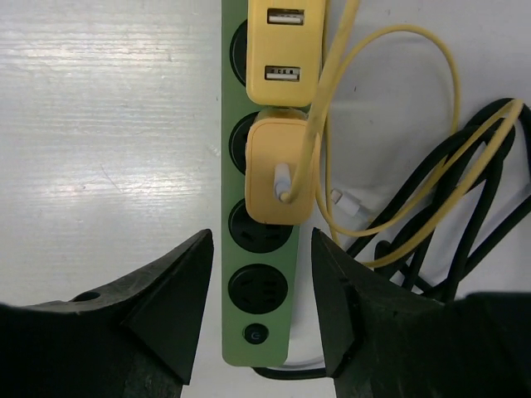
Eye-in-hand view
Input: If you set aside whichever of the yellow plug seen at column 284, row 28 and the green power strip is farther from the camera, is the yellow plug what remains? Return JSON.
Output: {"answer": "yes"}
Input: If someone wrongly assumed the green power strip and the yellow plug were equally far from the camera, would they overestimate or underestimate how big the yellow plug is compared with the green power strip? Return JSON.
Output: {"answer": "overestimate"}
